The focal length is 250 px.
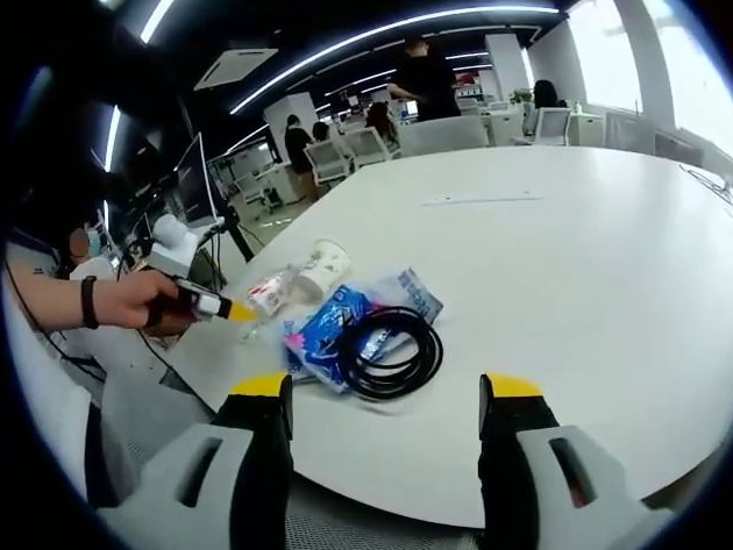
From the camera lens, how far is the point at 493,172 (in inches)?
24.49

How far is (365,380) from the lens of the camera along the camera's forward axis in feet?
0.789

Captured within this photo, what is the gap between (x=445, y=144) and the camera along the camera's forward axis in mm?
1059

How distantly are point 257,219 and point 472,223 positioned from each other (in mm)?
4654

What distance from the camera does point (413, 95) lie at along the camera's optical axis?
5.448ft

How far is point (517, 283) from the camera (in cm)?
28.4

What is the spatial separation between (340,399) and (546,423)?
22.6 centimetres

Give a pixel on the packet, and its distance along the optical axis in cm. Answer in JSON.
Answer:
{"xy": [333, 333], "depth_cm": 30.3}

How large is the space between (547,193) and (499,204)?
140 millimetres

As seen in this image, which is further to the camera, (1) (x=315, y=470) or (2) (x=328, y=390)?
(2) (x=328, y=390)

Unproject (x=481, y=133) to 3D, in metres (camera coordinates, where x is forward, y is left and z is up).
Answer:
(0.956, -0.552, 0.692)

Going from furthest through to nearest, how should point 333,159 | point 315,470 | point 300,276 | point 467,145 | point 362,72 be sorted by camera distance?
1. point 362,72
2. point 333,159
3. point 467,145
4. point 300,276
5. point 315,470

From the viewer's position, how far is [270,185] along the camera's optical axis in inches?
165.57

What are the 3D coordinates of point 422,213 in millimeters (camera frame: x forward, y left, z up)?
(533, -127, 140)

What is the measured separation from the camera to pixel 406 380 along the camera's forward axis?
227 millimetres

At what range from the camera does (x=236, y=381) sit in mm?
302

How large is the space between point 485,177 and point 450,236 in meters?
0.336

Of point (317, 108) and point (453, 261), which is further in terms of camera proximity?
point (317, 108)
